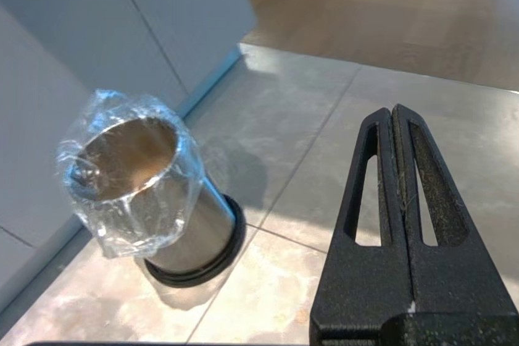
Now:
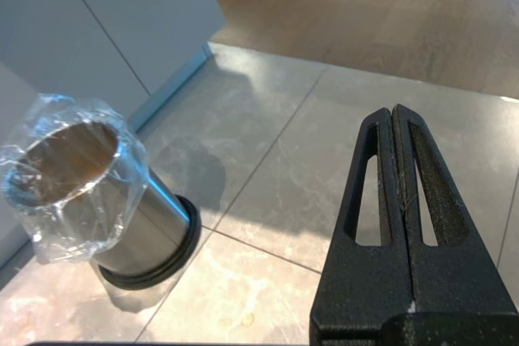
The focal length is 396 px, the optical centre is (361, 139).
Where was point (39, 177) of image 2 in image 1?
[97, 172]
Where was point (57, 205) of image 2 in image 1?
[124, 199]
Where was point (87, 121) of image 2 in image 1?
[142, 117]
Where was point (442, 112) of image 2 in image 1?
[480, 110]
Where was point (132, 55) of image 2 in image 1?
[173, 54]
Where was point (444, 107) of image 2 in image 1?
[481, 106]
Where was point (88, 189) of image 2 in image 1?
[153, 183]
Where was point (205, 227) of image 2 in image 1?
[250, 225]
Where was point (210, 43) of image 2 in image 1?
[241, 44]
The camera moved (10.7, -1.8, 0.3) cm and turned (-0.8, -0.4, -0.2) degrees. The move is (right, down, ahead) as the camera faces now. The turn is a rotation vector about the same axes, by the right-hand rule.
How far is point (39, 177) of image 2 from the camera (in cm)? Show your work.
In image 1: (97, 172)
Lens distortion: small
Corrected for the turn = (97, 172) rotated by (0.8, 0.4, 0.2) degrees = (101, 165)
Disparity in x = 101 - 39 = 62 px
Pixels from centre = 101 - 361 = -260 px
Depth = (focal length · move right - pixels from centre · move ahead) / disparity = (396 · 10.7 - (-260) · 0.3) / 62 = (4237.2 - (-78)) / 62 = 4315.2 / 62 = 69.6 cm
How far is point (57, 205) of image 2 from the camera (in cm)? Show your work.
In image 1: (124, 199)
Lens distortion: small
Corrected for the turn = (124, 199) rotated by (0.8, 0.4, 0.2) degrees = (128, 192)
Disparity in x = 128 - 57 = 71 px
Pixels from centre = 128 - 361 = -233 px
Depth = (focal length · move right - pixels from centre · move ahead) / disparity = (396 · 10.7 - (-233) · 0.3) / 71 = (4237.2 - (-69.9)) / 71 = 4307.1 / 71 = 60.7 cm
